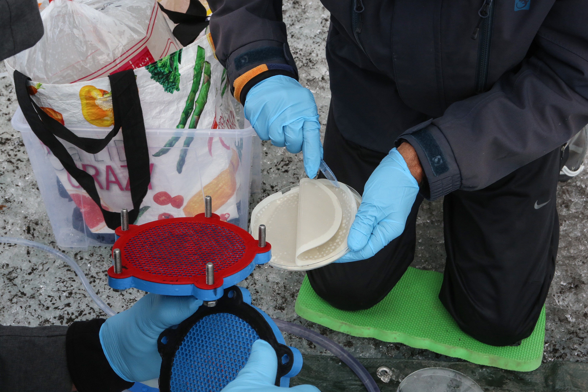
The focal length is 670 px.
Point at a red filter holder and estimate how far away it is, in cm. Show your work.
Location: (186, 257)
Opposite edges: (115, 260), (270, 252)
Size in the image = sqrt((270 - 115)**2 + (260 - 252)**2) = 155 px
Physical size ~ 19.8 cm
Distance = focal length * physical size / size in the image = 670 * 19.8 / 155 = 85.6 cm
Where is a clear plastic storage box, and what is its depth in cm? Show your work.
Location: (167, 184)
Opposite edges: (40, 188), (259, 169)
Size in the image = sqrt((259 - 40)**2 + (188 - 169)**2) = 220 px
Physical size ~ 40.1 cm
Distance = focal length * physical size / size in the image = 670 * 40.1 / 220 = 122.1 cm
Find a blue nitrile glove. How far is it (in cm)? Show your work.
Location: (382, 208)
Opposite edges: (357, 259), (403, 159)
Size in the image = sqrt((403 - 357)**2 + (259 - 159)**2) = 110 px
Physical size ~ 16.0 cm
Distance = focal length * physical size / size in the image = 670 * 16.0 / 110 = 97.5 cm
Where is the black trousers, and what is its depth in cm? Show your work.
Location: (473, 248)
Opposite edges: (309, 271), (554, 258)
Size in the image = sqrt((554 - 309)**2 + (271 - 258)**2) = 245 px
Physical size ~ 42.6 cm
Distance = focal length * physical size / size in the image = 670 * 42.6 / 245 = 116.5 cm
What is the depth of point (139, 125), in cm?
112.9
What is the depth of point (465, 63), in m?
0.97
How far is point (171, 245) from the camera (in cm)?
87.1
